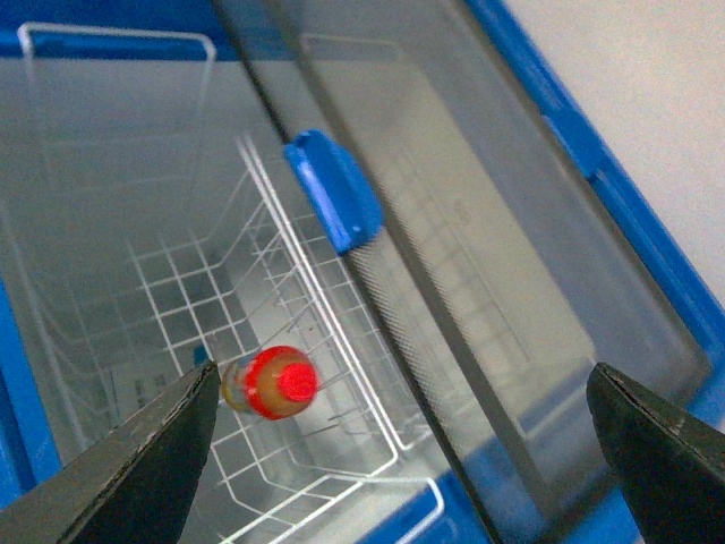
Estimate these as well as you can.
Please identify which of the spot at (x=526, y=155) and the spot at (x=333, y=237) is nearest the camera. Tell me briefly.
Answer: the spot at (x=333, y=237)
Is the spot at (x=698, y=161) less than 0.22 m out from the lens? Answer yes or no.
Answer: no
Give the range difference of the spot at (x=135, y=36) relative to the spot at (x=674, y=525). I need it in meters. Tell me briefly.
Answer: Something like 0.330 m.
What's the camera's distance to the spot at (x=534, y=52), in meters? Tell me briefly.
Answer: The spot at (x=534, y=52) sits about 0.522 m away.
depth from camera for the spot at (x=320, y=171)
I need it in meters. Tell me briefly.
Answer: Estimated at 0.270 m.
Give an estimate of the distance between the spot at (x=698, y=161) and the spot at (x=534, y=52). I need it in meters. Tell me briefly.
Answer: I'd say 0.213 m.
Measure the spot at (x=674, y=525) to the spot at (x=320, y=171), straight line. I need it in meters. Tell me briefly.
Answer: roughly 0.235 m
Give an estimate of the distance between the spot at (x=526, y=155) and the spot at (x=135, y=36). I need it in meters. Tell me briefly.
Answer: Close to 0.397 m.
